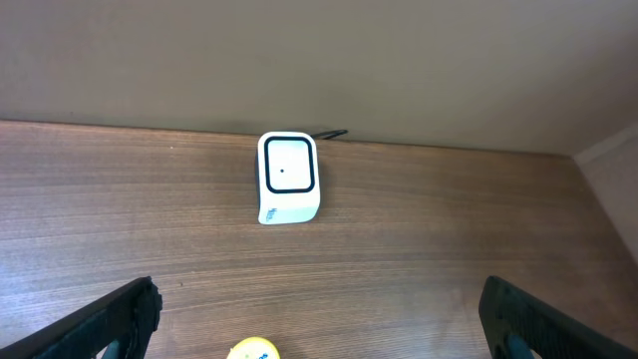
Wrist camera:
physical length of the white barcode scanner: 139 millimeters
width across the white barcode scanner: 93 millimeters
